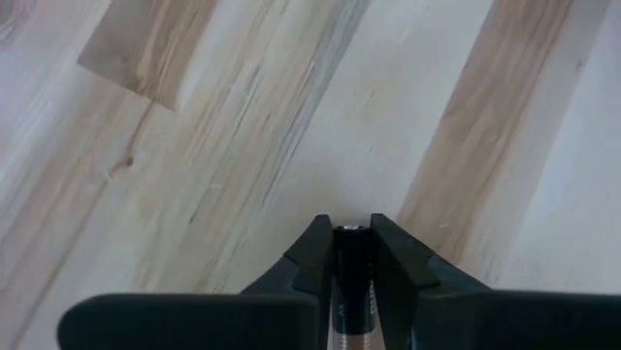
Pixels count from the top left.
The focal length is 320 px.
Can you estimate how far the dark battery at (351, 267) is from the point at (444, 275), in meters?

The distance is about 0.038 m.

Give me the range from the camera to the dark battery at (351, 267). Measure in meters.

I'd estimate 0.098 m.

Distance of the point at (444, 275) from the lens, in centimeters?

Maybe 6.4 cm.

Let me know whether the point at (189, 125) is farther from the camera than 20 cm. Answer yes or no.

No

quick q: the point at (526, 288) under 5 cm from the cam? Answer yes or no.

No

